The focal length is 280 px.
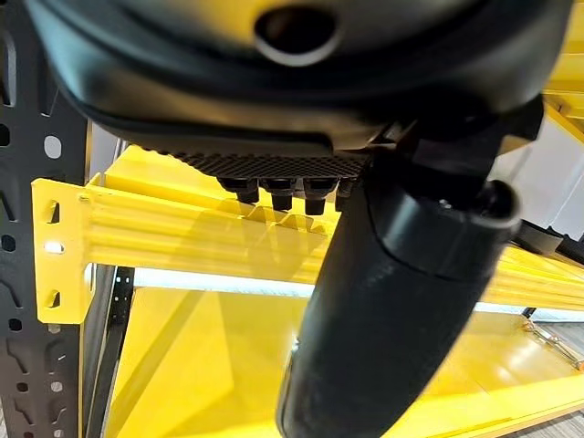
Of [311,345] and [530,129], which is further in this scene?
[311,345]

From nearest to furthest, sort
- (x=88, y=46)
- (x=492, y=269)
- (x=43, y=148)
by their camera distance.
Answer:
1. (x=88, y=46)
2. (x=492, y=269)
3. (x=43, y=148)

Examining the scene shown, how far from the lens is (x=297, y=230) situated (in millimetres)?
191

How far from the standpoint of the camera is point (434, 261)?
6.4cm

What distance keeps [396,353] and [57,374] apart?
11.11 inches

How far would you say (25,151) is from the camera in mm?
153

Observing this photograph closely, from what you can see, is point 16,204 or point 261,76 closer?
point 261,76

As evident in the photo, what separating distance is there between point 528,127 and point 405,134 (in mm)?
27

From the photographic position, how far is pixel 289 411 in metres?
0.094

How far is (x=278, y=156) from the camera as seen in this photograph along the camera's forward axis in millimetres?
77

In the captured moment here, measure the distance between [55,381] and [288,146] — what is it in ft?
0.968

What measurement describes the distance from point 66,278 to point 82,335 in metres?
0.066

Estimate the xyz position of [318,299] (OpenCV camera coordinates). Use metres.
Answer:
(0.004, 0.022, 0.086)

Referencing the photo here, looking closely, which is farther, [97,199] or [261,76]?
[97,199]

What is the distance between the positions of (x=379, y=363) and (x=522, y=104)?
71 mm

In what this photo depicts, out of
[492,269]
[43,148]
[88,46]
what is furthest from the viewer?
[43,148]

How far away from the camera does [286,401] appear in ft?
0.316

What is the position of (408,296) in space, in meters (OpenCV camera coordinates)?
(0.026, 0.016, 0.069)

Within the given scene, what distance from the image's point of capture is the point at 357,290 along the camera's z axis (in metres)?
0.074

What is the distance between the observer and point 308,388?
3.48 inches

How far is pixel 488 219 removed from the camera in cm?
6.0

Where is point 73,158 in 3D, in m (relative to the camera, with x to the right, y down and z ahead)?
(-0.133, -0.042, 0.158)

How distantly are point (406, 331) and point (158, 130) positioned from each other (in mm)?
77
